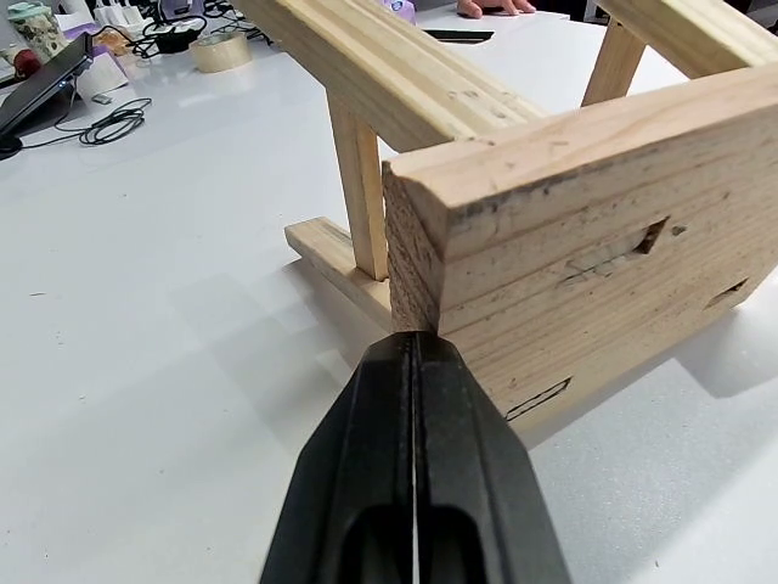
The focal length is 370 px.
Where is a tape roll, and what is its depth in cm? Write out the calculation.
Location: (223, 51)
Opposite edges: (193, 59), (247, 44)
Size in pixels = √((247 − 193)² + (59 − 44)²) = 56 px
Physical size ≈ 11.2 cm
Depth = focal length × physical size ÷ size in pixels = 370 × 11.2 ÷ 56 = 74.0 cm
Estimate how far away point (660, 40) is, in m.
0.16
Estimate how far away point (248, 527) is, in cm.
18.0
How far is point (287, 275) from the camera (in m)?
0.30
